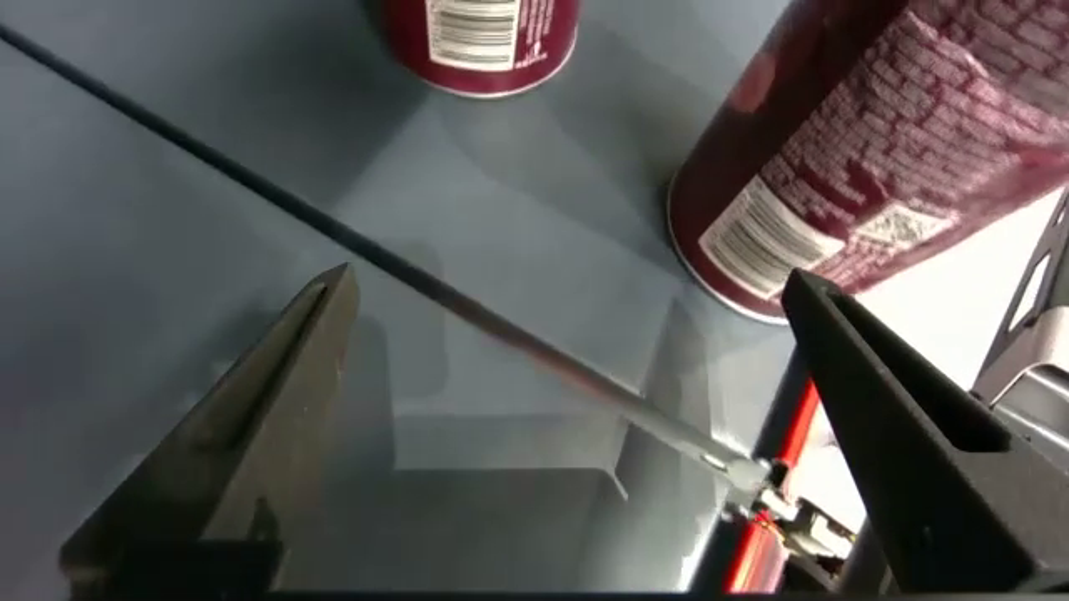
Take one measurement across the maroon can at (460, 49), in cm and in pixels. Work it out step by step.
Real span ≈ 5.8 cm
Endpoints: (393, 49), (572, 49)
Span in the image = 572 − 393 = 179 px
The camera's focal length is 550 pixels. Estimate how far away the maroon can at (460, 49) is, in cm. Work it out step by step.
Depth = focal length × real span ÷ span in the image = 550 × 5.8 ÷ 179 = 17.8 cm
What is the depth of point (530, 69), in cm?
17.6
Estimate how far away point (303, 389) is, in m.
0.09
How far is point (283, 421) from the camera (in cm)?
8.6
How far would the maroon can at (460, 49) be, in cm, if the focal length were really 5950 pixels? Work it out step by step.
Depth = focal length × real span ÷ span in the image = 5950 × 5.8 ÷ 179 = 192.8 cm
